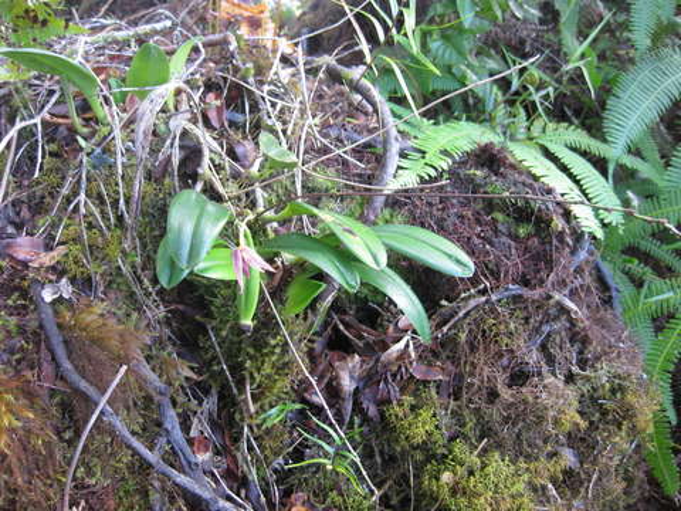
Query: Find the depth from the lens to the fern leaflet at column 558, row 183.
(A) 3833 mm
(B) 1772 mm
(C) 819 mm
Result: C
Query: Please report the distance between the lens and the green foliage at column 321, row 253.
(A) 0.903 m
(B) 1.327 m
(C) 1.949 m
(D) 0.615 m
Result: D
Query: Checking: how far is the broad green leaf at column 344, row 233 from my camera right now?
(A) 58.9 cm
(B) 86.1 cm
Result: A
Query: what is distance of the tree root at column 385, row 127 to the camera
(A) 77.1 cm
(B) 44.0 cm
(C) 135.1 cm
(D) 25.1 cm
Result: A
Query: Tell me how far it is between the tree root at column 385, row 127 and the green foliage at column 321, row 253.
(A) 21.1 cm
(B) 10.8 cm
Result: A
